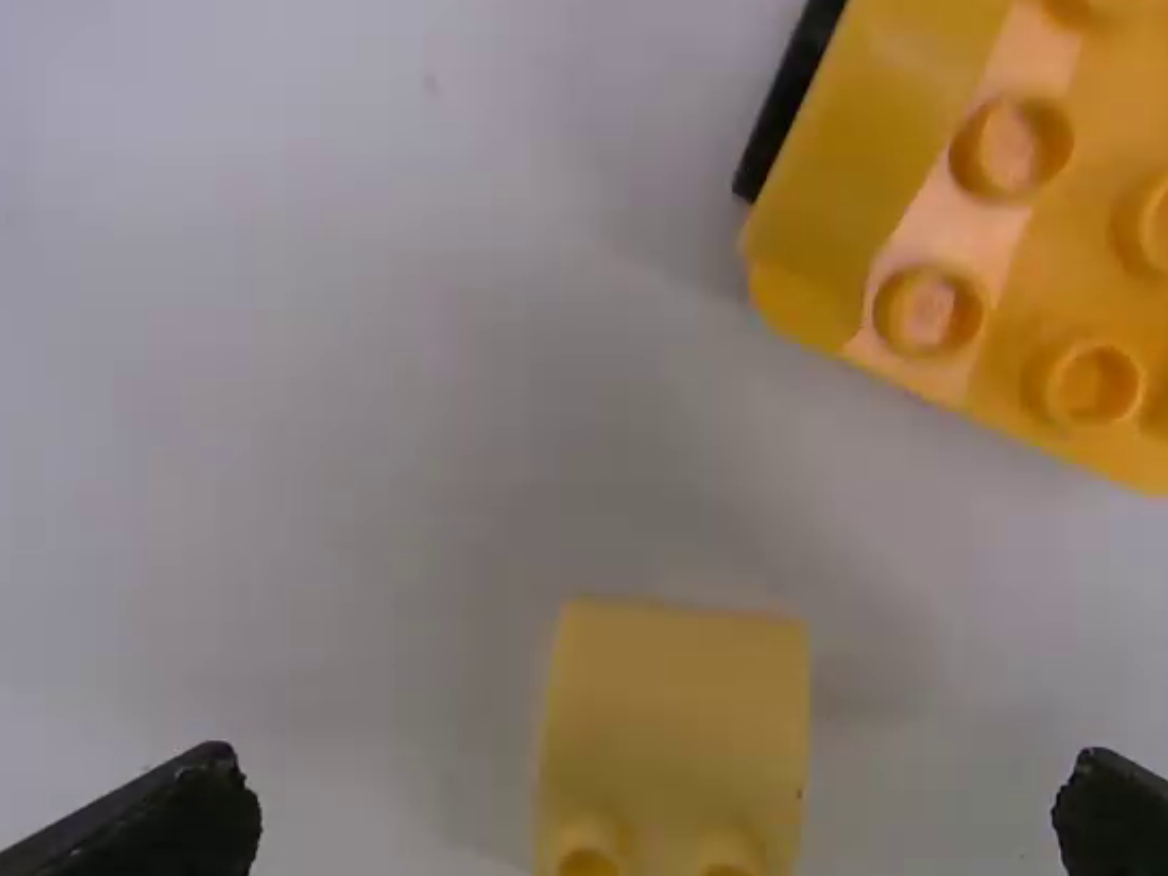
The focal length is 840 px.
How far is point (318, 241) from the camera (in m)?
0.102
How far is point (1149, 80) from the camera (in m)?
0.072
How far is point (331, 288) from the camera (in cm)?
10.3
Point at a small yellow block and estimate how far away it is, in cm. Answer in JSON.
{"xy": [679, 707], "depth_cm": 9.4}
